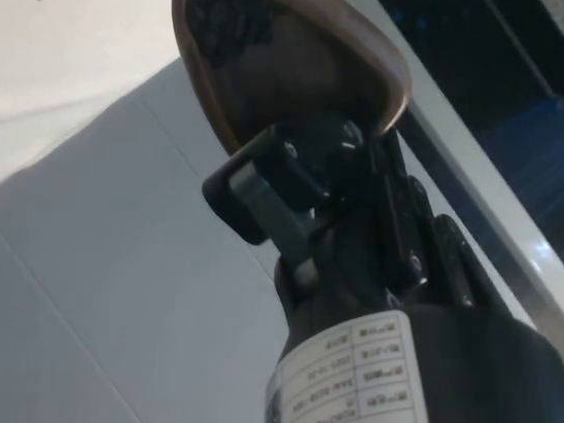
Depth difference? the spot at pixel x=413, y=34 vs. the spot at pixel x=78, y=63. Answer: 1.93m.
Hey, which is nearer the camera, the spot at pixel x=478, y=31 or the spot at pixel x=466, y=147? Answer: The spot at pixel x=466, y=147.
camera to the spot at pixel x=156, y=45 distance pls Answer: 0.63m.
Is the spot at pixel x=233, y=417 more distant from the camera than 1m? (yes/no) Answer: Yes.
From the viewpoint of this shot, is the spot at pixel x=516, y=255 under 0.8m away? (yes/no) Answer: No.
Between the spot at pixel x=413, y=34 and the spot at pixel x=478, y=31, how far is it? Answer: 0.24m.
